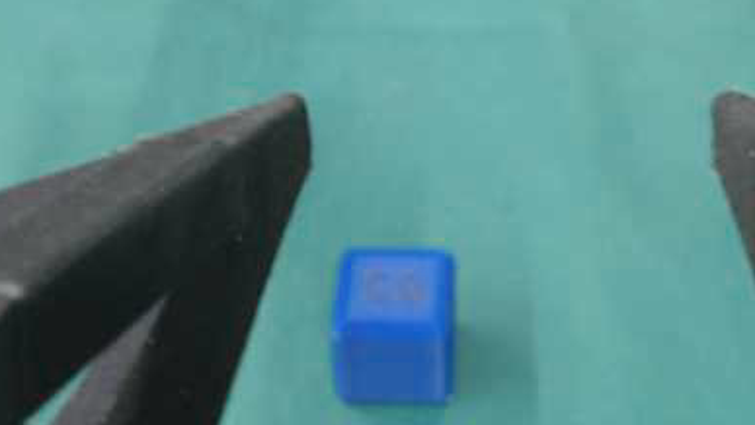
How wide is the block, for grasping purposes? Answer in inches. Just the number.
1.5
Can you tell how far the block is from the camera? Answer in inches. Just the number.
15.8
